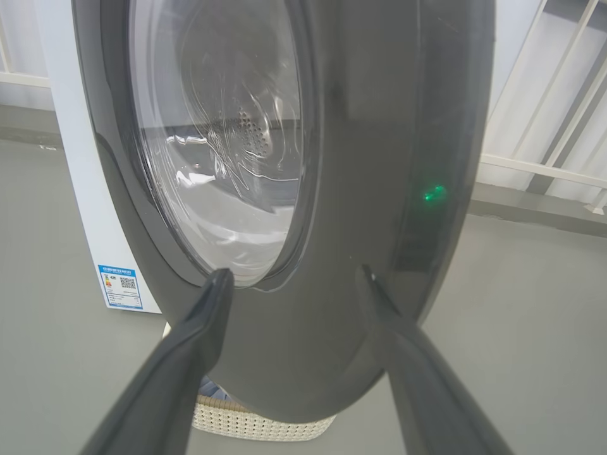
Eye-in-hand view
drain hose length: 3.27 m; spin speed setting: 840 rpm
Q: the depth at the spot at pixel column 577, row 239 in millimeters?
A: Approx. 1276 mm.
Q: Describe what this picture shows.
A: Two dark gripper fingers reach toward the dark, round-windowed door of a white front-loading washing machine, with a pale woven basket below it on a grey floor and white railings behind.
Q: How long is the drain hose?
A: The drain hose is 3.27 m long.
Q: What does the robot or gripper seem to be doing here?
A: It seems to be doing laundry, working at the door of a washing machine.
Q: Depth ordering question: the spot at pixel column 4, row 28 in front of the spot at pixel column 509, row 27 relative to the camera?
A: No.
